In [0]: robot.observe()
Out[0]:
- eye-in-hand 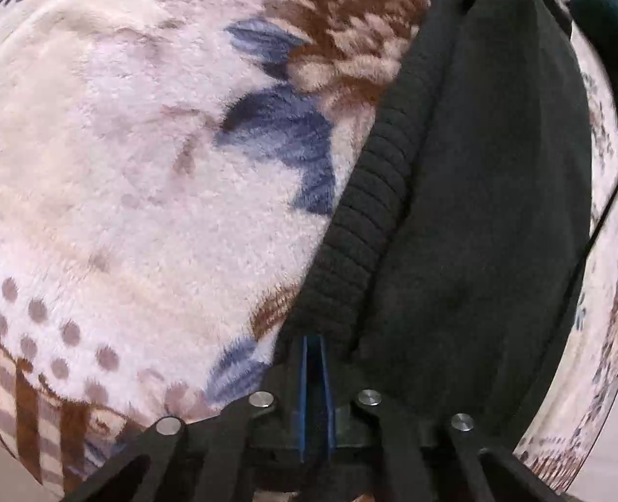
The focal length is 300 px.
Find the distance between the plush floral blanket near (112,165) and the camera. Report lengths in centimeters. 9.3 centimeters
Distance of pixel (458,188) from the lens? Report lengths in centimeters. 13.5 centimeters
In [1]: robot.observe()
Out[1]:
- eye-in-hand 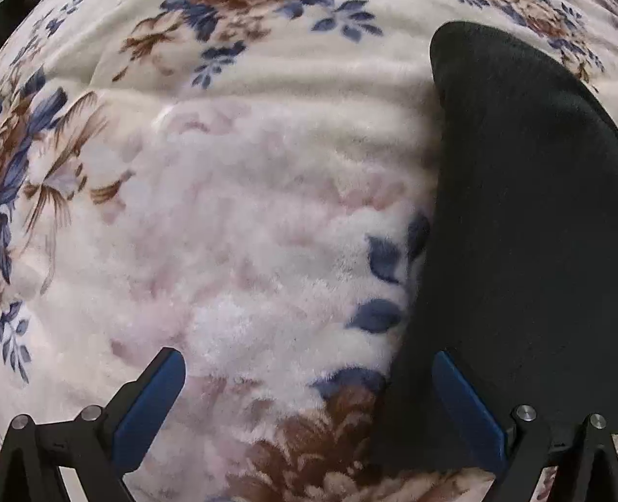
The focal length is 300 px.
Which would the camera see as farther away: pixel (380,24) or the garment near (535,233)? pixel (380,24)
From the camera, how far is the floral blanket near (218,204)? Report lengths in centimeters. 17.2 centimeters
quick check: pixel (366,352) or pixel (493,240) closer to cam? pixel (493,240)
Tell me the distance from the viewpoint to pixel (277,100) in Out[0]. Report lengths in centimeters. 11.4 centimeters
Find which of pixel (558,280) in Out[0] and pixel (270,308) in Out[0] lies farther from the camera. pixel (558,280) in Out[0]
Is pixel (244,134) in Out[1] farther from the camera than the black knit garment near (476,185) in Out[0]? yep
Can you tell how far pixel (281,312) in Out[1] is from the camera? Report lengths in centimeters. 15.9 centimeters
